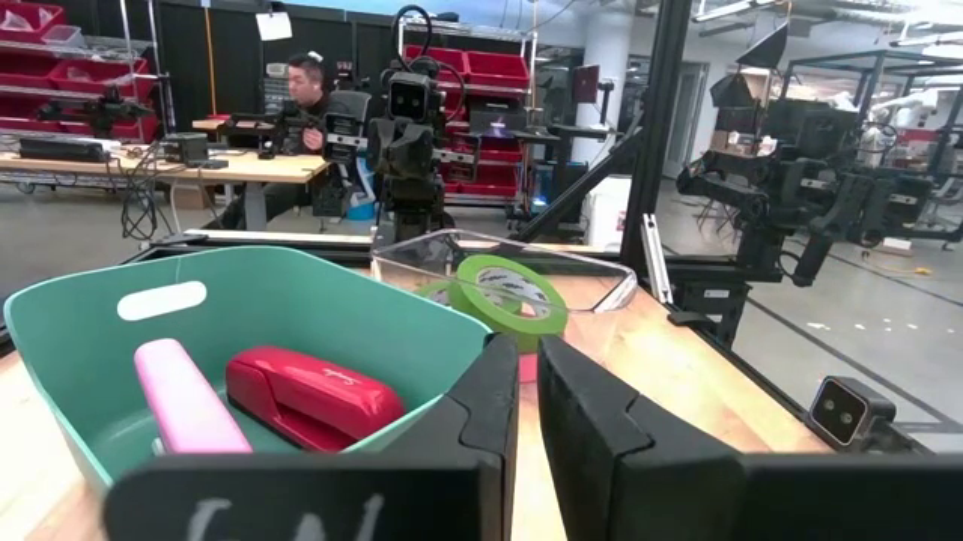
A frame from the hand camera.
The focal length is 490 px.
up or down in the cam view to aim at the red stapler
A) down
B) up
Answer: A)
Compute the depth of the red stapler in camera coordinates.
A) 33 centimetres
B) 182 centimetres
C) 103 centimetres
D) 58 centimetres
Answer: A)
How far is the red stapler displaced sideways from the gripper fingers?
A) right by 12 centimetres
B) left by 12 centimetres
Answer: B)
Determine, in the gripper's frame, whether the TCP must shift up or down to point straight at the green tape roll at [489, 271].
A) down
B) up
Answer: A)
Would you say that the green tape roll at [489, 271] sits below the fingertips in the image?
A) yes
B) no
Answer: B)
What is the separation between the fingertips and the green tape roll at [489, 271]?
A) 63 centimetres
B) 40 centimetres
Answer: B)
